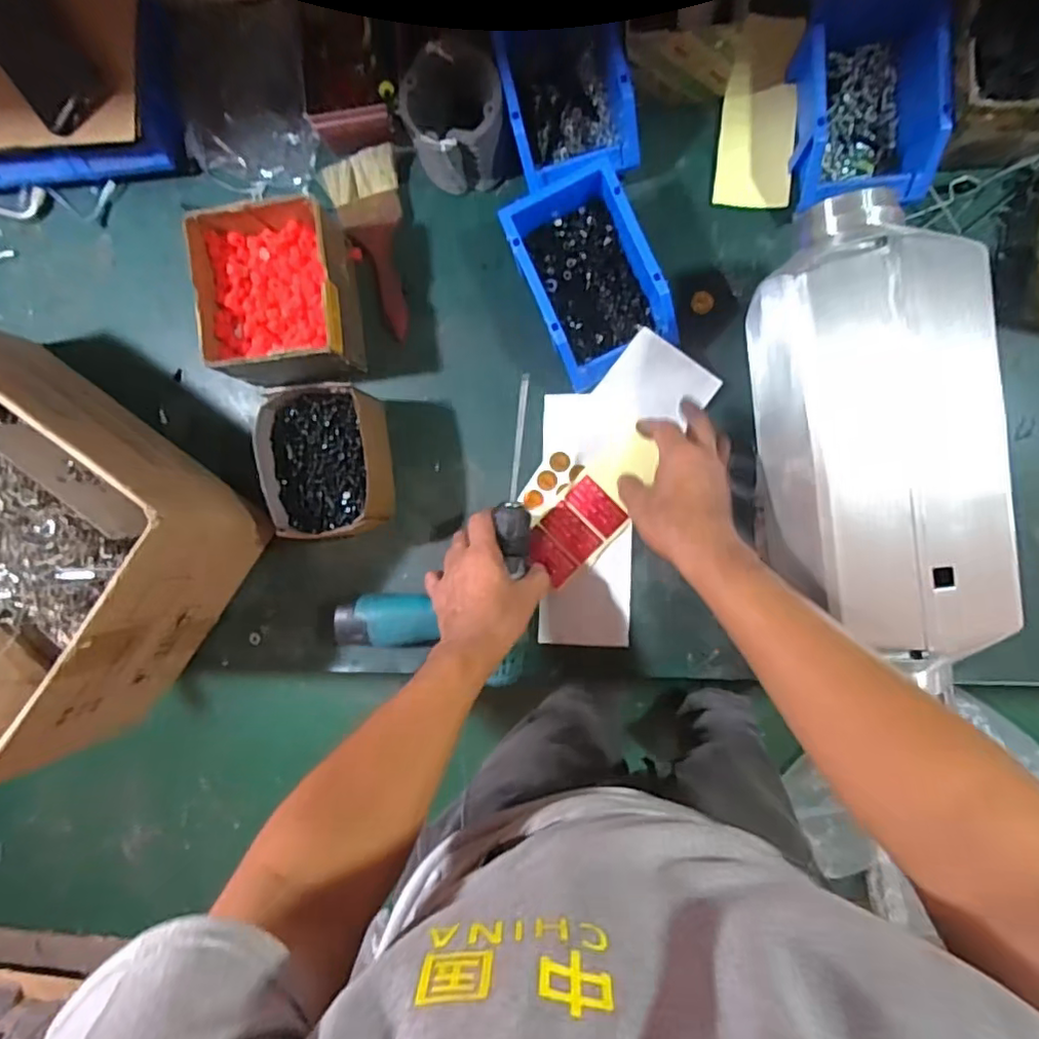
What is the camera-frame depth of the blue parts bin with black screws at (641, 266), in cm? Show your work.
Edges: (515, 200), (600, 379)
Physical size across the view ≈ 19.7 cm
Apparent size = √((600 - 515)² + (379 - 200)²) = 198 px
Focal length ≈ 620 px
Distance from the camera = focal length · physical size / apparent size = 620 · 19.7 / 198 = 61.7 cm
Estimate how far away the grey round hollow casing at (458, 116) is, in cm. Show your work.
Edges: (450, 37), (450, 194)
Physical size across the view ≈ 15.8 cm
Apparent size = 194 - 37 = 157 px
Distance from the camera = focal length · physical size / apparent size = 620 · 15.8 / 157 = 62.4 cm
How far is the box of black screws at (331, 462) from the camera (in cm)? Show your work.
Edges: (322, 384), (322, 539)
Physical size across the view ≈ 16.1 cm
Apparent size = 539 - 384 = 155 px
Distance from the camera = focal length · physical size / apparent size = 620 · 16.1 / 155 = 64.4 cm
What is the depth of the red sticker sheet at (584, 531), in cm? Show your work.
Edges: (533, 564), (606, 492)
Physical size across the view ≈ 10.8 cm
Apparent size = √((606 - 533)² + (564 - 492)²) = 103 px
Distance from the camera = focal length · physical size / apparent size = 620 · 10.8 / 103 = 65.0 cm
